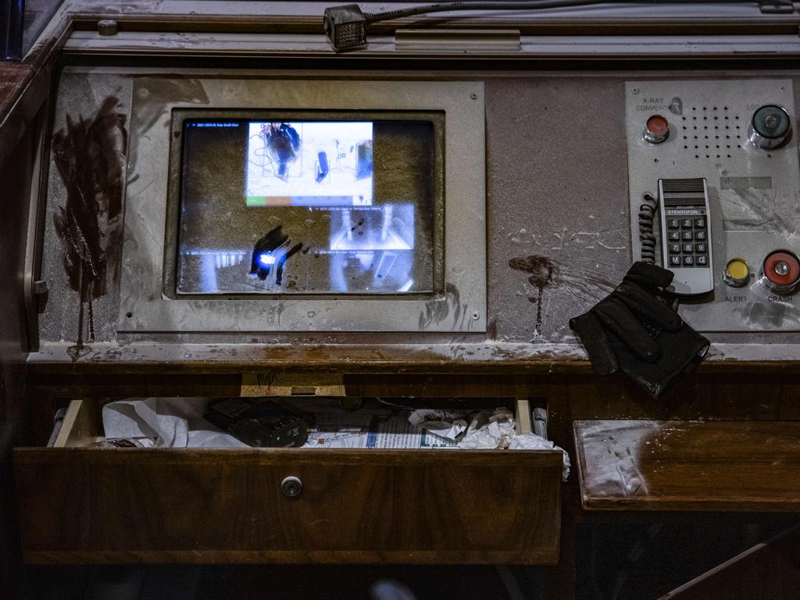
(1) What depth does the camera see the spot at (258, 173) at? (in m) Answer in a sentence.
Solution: In camera coordinates, the spot at (258, 173) has a depth of 1.48 m.
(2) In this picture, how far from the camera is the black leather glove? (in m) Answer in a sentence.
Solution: Looking through the camera, the black leather glove is about 1.35 m away.
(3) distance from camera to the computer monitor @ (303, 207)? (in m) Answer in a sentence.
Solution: The camera sees the computer monitor @ (303, 207) at a depth of 1.47 m.
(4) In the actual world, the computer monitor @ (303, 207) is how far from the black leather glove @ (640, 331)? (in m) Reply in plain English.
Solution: Straight-line distance, the computer monitor @ (303, 207) to the black leather glove @ (640, 331): 0.48 m.
